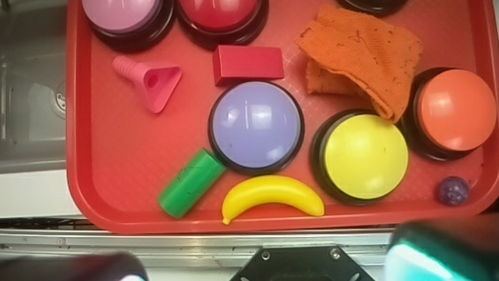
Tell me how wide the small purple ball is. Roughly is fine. Looks like 3 centimetres.
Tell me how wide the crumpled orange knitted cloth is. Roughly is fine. Looks like 7 centimetres.
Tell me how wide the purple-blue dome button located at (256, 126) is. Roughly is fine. Looks like 8 centimetres.
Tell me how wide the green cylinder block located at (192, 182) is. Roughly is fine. Looks like 3 centimetres.
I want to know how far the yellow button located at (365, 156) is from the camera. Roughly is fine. Estimated at 26 centimetres.
